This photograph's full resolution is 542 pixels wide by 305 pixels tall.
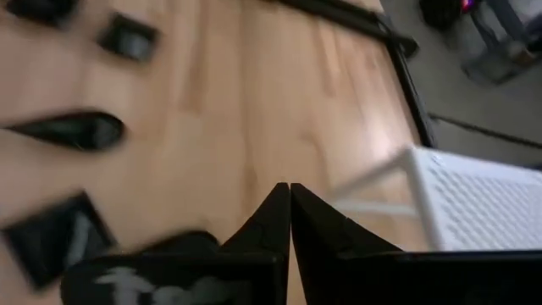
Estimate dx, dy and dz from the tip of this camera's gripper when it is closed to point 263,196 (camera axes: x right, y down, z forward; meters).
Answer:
(-0.018, 0.037, 0.222)

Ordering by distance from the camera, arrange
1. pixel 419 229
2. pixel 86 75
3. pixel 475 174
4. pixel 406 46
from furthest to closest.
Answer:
pixel 406 46 → pixel 419 229 → pixel 86 75 → pixel 475 174

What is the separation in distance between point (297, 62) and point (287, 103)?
9.8cm

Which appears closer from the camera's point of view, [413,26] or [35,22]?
[35,22]

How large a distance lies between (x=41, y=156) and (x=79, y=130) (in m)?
0.039

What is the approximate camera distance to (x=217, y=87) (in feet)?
1.228

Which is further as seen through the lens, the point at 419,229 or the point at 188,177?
the point at 419,229

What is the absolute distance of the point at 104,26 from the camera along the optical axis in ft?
1.125

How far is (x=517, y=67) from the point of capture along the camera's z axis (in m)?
2.890

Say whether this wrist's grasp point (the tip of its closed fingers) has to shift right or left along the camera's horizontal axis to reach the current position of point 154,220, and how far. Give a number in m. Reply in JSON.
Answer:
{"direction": "left", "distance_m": 0.124}

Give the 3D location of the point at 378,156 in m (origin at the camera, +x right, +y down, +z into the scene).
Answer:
(0.177, 0.009, 0.449)

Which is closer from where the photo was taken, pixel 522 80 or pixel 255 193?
pixel 255 193

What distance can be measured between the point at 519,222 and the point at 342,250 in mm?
294

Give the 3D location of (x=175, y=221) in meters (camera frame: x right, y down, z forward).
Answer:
(-0.095, 0.071, 0.278)

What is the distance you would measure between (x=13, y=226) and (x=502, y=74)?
3988 millimetres

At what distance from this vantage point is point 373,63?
1.864ft

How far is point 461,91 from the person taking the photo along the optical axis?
260.5cm

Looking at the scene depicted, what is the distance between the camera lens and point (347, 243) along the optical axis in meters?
0.061

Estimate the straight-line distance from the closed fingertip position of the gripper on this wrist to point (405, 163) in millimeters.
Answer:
168

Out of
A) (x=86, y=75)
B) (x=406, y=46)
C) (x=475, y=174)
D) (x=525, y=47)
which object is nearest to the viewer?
(x=475, y=174)

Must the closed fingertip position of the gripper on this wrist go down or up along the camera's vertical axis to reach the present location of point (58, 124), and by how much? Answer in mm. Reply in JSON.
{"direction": "up", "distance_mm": 43}

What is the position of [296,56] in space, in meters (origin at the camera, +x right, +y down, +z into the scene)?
(0.046, -0.162, 0.474)

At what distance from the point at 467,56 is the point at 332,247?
3783mm

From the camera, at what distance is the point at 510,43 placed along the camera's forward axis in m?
2.703

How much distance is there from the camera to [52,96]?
11.09 inches

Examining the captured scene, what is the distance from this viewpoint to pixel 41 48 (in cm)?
29.9

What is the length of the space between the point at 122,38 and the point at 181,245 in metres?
0.260
